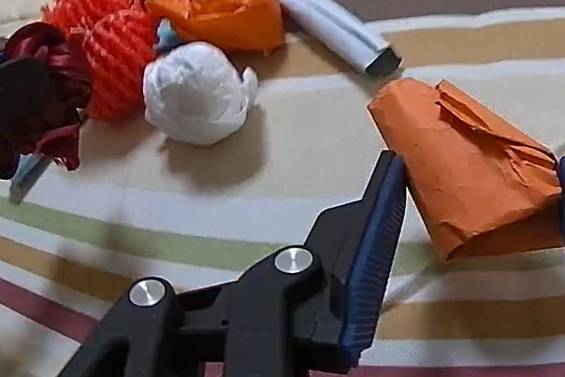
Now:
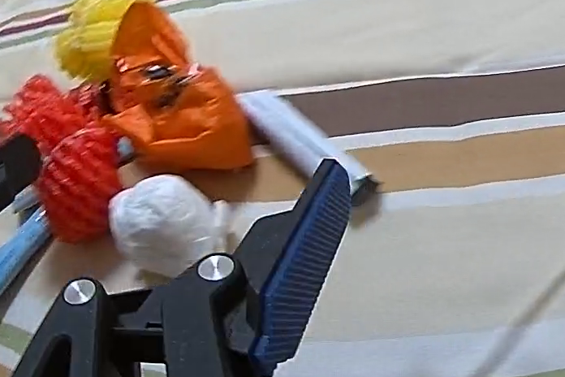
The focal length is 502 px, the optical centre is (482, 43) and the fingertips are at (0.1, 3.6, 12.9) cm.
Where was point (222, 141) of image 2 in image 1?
[256, 19]
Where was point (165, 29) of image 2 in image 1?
out of view
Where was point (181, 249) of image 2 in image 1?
[207, 106]
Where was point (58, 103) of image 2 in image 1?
out of view
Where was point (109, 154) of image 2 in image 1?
[147, 34]
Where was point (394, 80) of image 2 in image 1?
out of view
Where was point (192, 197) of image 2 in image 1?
[223, 59]
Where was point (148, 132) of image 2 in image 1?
[187, 11]
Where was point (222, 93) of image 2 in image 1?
out of view
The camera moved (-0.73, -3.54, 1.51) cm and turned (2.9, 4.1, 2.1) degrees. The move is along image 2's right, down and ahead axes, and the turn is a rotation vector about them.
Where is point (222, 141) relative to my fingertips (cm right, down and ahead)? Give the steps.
Same point in image 1: (256, 19)
Lens distortion: too large to triangulate
Depth ≈ 17.6 cm
Right of the camera ≈ -10.3 cm
Down from the camera ≈ 3.9 cm
From the fingertips = (right, down, depth) − fingertips = (-10.3, 3.9, 17.6) − (0.1, 3.6, 12.9) = (-10.4, 0.3, 4.7) cm
Between the fingers? no
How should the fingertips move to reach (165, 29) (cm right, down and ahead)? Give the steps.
Same point in image 1: out of view, so can't triangulate
Depth ≈ 19.7 cm
Right of the camera ≈ -14.6 cm
Down from the camera ≈ -0.6 cm
From the fingertips = (right, down, depth) − fingertips = (-14.6, -0.6, 19.7) − (0.1, 3.6, 12.9) = (-14.7, -4.2, 6.8) cm
Between the fingers? no
